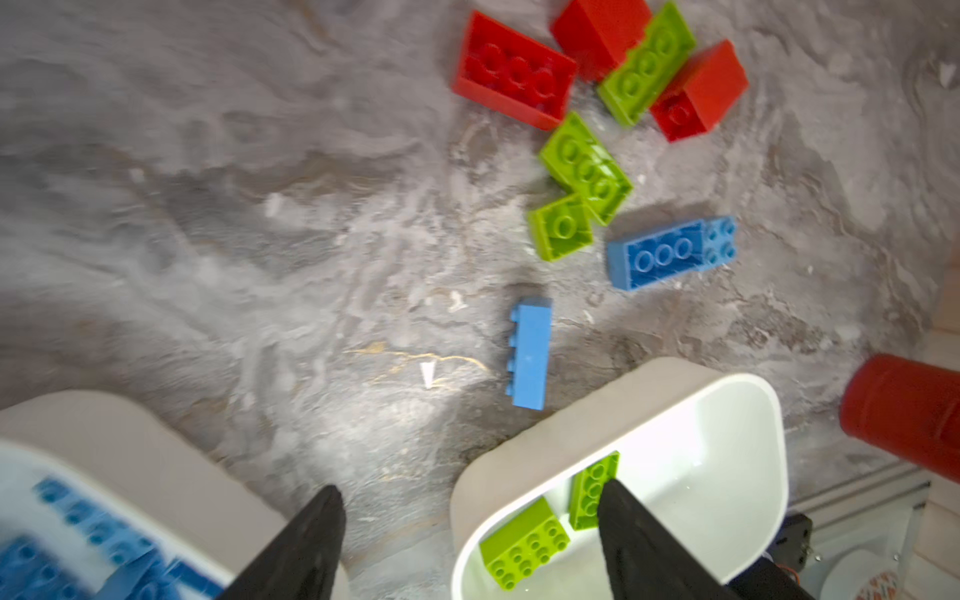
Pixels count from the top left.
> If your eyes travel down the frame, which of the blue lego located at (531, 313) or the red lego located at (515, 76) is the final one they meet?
The blue lego.
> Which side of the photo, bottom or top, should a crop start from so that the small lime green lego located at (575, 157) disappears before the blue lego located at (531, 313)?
Top.
